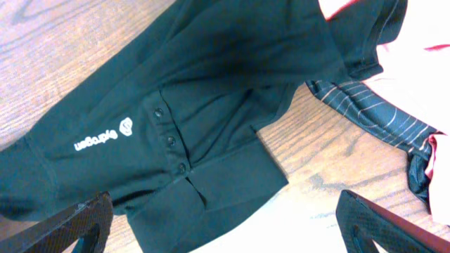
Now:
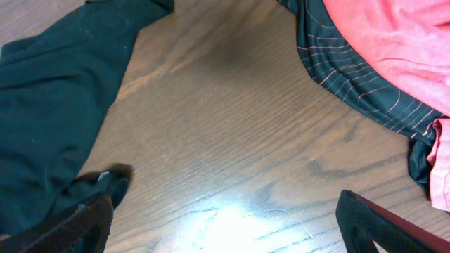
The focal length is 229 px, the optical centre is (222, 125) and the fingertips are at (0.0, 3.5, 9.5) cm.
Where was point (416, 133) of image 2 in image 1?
[413, 148]
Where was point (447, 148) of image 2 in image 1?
[443, 163]
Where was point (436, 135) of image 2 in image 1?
[432, 150]
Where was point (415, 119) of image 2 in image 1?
[411, 134]
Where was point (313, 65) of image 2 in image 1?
[314, 82]
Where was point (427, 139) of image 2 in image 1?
[424, 154]
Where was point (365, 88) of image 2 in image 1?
[364, 104]
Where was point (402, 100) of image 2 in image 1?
[398, 116]
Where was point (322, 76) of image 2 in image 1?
[323, 93]
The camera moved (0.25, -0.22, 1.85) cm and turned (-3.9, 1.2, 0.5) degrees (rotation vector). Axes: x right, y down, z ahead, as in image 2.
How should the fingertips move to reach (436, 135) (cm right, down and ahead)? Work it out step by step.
In image 1: (432, 150)
Lens distortion: small
With the camera's turn undone = (432, 150) rotated by (3.9, -1.2, -0.5) degrees = (423, 132)
Shift in x = 423 - 436 = -13 px
Pixels from centre = 423 - 222 = 201 px
Depth = (focal length * move right - pixels from centre * move ahead) / shift = (229 * 0.25 - 201 * 1.85) / (-13) = (57.25 - 371.85) / (-13) = -314.6 / (-13) = 24.2 cm
Right of the camera ≈ 22.9 cm
Down from the camera ≈ 1.1 cm
Offset = (right, down, depth) - fingertips = (22.9, 1.1, 24.2) - (0.0, 3.5, 9.5) = (22.9, -2.4, 14.7) cm
Is that point where the fingertips would close? no
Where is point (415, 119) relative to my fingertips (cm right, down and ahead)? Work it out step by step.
In image 1: (411, 134)
Lens distortion: small
With the camera's turn undone = (411, 134) rotated by (3.9, -1.2, -0.5) degrees = (403, 117)
Shift in x = 403 - 415 = -12 px
Pixels from centre = 403 - 222 = 181 px
Depth = (focal length * move right - pixels from centre * move ahead) / shift = (229 * 0.25 - 181 * 1.85) / (-12) = (57.25 - 334.85) / (-12) = -277.6 / (-12) = 23.1 cm
Right of the camera ≈ 19.7 cm
Down from the camera ≈ -0.6 cm
Offset = (right, down, depth) - fingertips = (19.7, -0.6, 23.1) - (0.0, 3.5, 9.5) = (19.7, -4.1, 13.6) cm
Is that point where the fingertips would close? no
